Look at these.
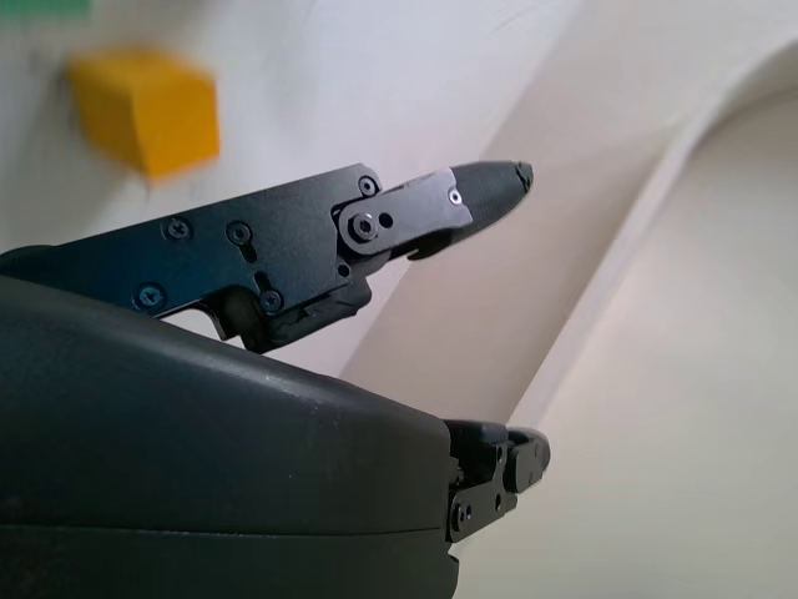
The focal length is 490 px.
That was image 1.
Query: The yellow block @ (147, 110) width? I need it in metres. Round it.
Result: 0.07m
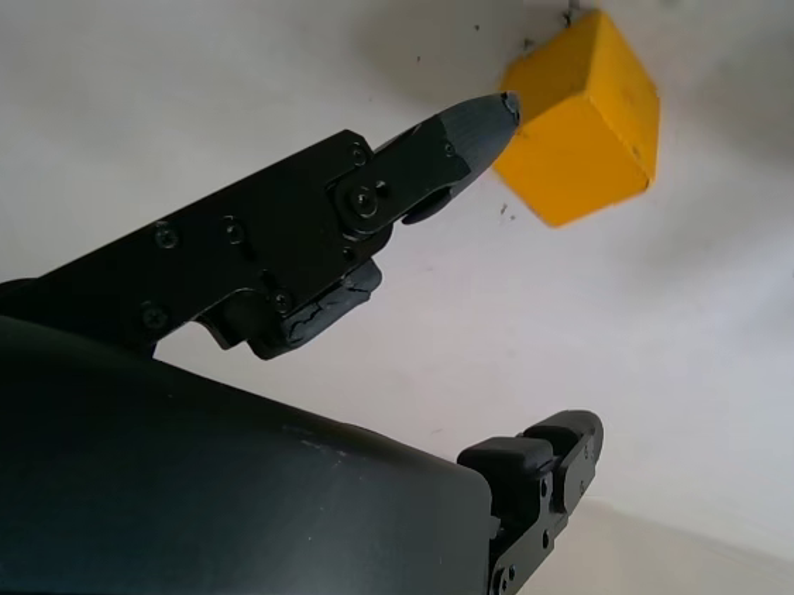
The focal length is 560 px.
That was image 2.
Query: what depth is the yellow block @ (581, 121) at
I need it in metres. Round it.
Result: 0.18m
